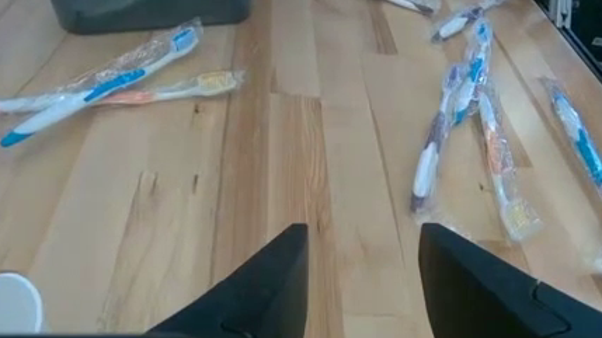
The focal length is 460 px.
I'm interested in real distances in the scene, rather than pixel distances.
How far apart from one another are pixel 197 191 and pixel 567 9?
1.769 ft

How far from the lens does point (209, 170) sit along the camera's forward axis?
1.072ft

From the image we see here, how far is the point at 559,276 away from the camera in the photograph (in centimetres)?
29.6

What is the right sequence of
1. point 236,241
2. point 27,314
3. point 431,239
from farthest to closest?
point 236,241 → point 27,314 → point 431,239

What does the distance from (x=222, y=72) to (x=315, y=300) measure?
0.230 meters

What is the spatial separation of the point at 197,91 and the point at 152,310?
189mm

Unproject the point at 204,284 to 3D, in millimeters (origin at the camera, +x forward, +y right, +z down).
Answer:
(266, -55, 66)

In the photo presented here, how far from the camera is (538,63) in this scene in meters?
0.490

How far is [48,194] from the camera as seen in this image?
11.68 inches

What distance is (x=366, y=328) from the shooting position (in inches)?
10.13

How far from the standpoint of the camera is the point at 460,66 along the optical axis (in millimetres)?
455

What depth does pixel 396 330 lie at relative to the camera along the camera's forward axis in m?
0.258

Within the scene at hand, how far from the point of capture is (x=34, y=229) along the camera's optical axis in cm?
27.8

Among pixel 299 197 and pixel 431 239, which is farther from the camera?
pixel 299 197

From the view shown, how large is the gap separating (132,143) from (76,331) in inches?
5.49

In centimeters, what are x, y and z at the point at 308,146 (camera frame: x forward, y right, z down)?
(35.5, 0.6, -1.8)

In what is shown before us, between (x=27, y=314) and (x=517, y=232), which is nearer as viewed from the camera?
(x=27, y=314)

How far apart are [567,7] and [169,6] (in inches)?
19.48

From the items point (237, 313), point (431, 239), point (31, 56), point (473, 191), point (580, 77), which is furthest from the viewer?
point (580, 77)

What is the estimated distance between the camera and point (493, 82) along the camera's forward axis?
45.3 centimetres

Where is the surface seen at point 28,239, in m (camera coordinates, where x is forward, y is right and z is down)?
(0.273, -0.158, 0.041)

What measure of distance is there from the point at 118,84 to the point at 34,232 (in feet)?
0.432

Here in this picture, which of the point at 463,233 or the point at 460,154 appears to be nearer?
the point at 463,233
